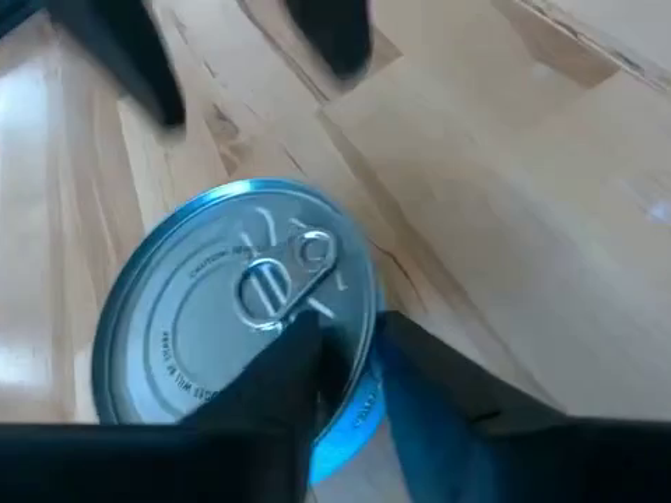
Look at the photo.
I'm wondering how far the point at (248,390) is from the point at (45,143). In cm, please. Format: JSON
Answer: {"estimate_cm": 22}
Between the point at (45,143) and the point at (622,322), which is further from where the shot was taken? Format: JSON
Answer: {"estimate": "point at (45,143)"}
What is the distance between the point at (288,389) and the point at (355,273), measured point to point? In cm, please. Format: JSON
Answer: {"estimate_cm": 4}
Seen from the camera, which is farther off, the point at (288,389) or the point at (355,273)? Format: JSON
Answer: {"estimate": "point at (355,273)"}
what is distance of the point at (301,368) to the camera
In cm, please. Format: JSON
Answer: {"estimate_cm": 7}
Let me know the depth of the point at (635,254). In cm, please. Format: JSON
Answer: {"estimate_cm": 11}
